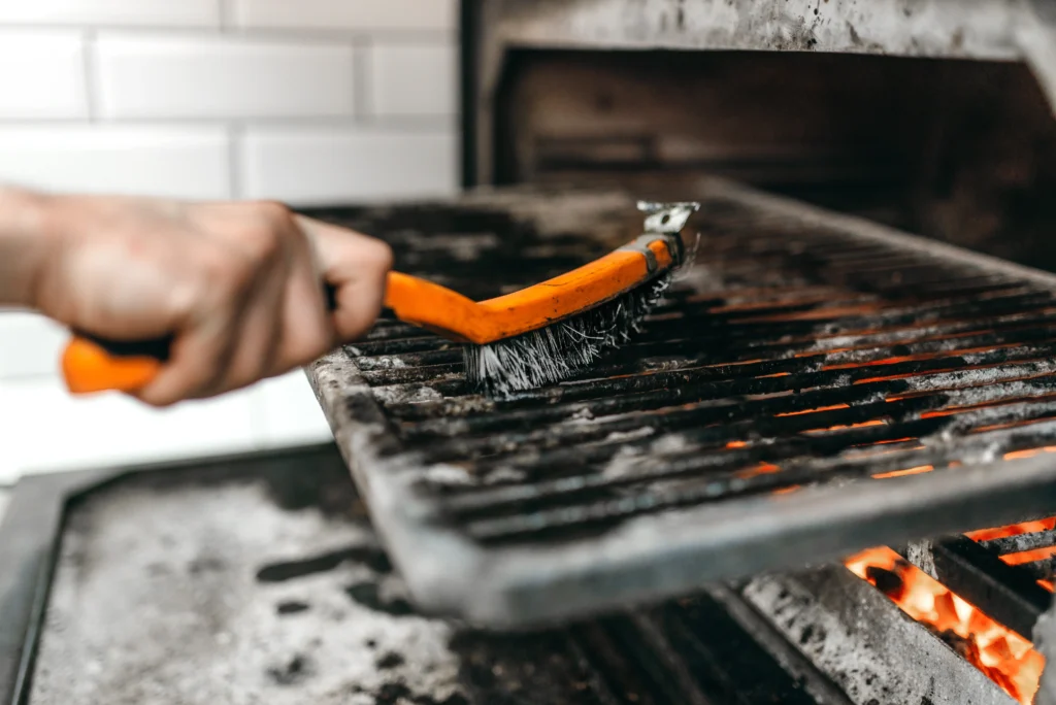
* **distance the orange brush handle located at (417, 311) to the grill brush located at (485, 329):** 1.7 in
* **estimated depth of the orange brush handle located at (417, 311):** 20.0 in
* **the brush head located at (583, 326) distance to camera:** 23.8 in
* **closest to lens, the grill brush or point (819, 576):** the grill brush
